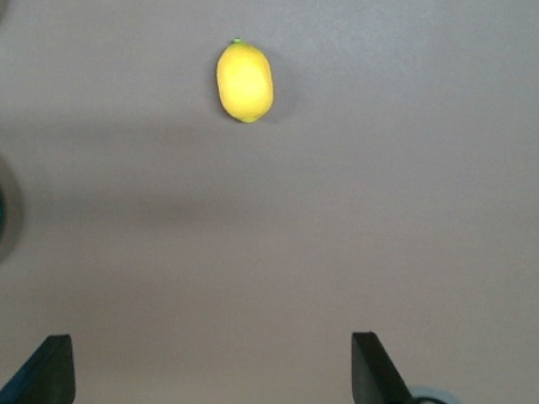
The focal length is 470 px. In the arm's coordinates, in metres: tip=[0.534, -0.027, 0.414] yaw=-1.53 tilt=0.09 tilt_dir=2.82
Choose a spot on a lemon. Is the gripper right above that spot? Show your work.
Lemon: pixel (246, 87)
Spot straight below the gripper: (243, 149)
Gap right in the image: about 0.006 m
Gap up in the image: about 0.075 m
Image right, in the arm's axes = (cos(yaw), sin(yaw)) = (cos(-1.53), sin(-1.53)) = (0.041, -0.999)
Image up, in the arm's axes = (-sin(yaw), cos(yaw)) = (0.999, 0.041)
Move = gap right * image right + gap up * image up = 0.006 * (0.041, -0.999) + 0.075 * (0.999, 0.041) = (0.075, -0.003) m
New position = tip + move = (0.534, -0.027) + (0.075, -0.003) = (0.609, -0.030) m
Length of the move = sqrt(0.075^2 + (-0.003)^2) = 0.075 m
Lined up (within 0.02 m)? 0.075 >= 0.02, so no
